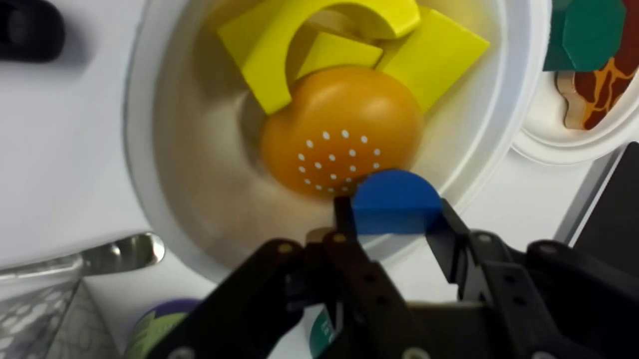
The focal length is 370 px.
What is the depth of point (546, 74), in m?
0.221
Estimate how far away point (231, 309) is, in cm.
9.1
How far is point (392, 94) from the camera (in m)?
0.145
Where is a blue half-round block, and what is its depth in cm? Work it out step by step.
Location: (396, 195)
Edges: (351, 203), (441, 201)
Apparent span = √((441 − 351)² + (203 − 201)²) = 90 px
Actual span ≈ 3.7 cm
Distance = focal length × actual span ÷ apparent span = 370 × 3.7 ÷ 90 = 15.2 cm
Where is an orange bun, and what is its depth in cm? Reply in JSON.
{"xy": [344, 119], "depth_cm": 14.4}
